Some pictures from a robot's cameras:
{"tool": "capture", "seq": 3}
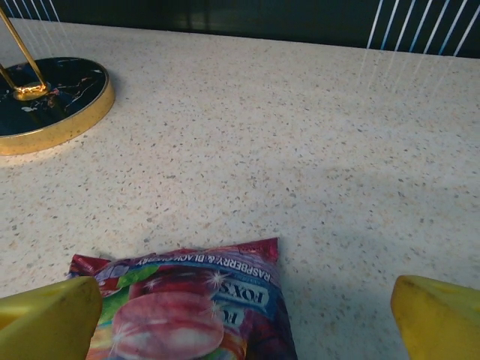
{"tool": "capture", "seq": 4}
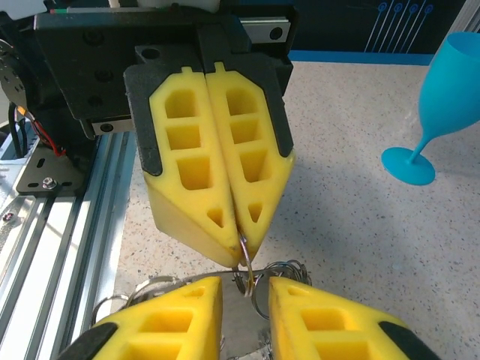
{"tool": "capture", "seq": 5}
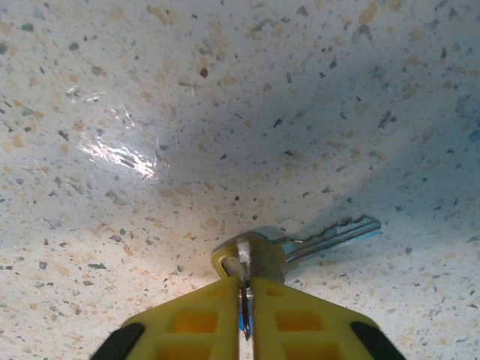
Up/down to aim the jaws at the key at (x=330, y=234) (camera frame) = Up.
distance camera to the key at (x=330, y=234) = 9 centimetres.
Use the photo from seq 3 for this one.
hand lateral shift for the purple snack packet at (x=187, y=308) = Left: 3 centimetres.
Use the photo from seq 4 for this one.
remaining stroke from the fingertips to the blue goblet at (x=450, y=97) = 24 centimetres.
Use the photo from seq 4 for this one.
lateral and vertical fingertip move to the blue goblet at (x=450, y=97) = Right: 22 centimetres; up: 2 centimetres.
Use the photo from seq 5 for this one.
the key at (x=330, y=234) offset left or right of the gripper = Right: 3 centimetres.
